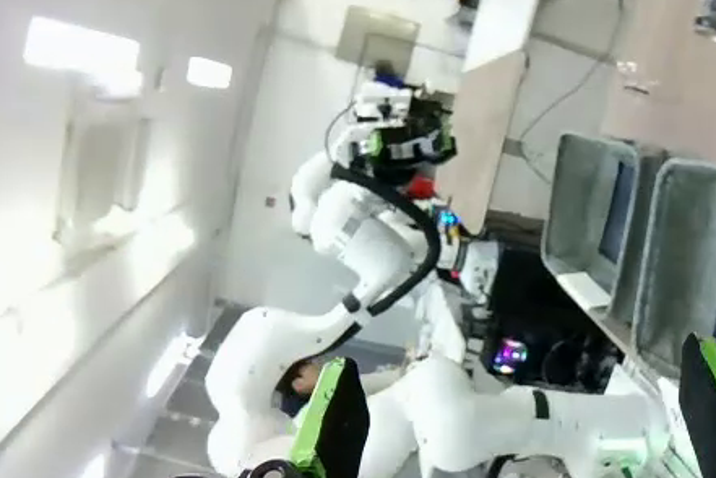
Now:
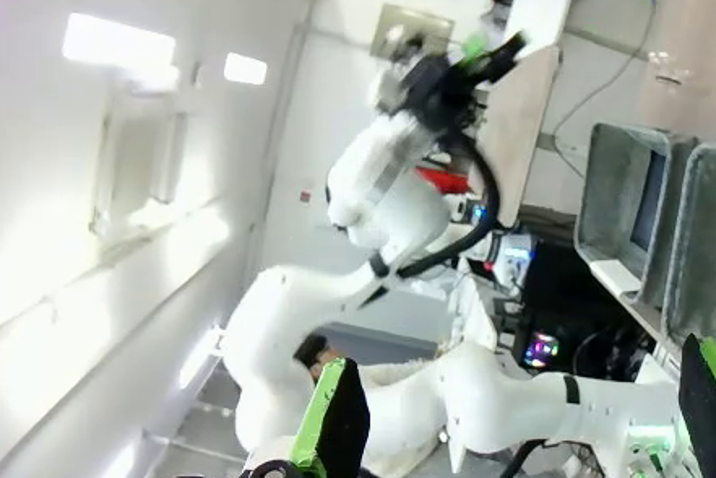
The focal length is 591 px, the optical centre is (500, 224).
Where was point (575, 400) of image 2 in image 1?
[544, 415]
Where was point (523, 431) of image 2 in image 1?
[493, 447]
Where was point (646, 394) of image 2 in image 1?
[616, 407]
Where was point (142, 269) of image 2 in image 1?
[107, 277]
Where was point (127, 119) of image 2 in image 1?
[91, 125]
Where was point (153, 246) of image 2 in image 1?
[118, 254]
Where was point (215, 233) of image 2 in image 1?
[180, 240]
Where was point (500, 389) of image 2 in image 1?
[470, 404]
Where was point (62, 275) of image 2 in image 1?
[27, 285]
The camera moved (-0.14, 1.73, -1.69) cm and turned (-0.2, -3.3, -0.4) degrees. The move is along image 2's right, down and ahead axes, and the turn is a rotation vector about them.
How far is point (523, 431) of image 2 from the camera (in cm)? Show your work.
Match in image 1: (493, 447)
Lens distortion: too large to triangulate
Estimated depth ~ 87.9 cm
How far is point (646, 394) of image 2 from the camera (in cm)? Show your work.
Match in image 1: (616, 407)
Lens distortion: too large to triangulate
Estimated depth ~ 97.2 cm
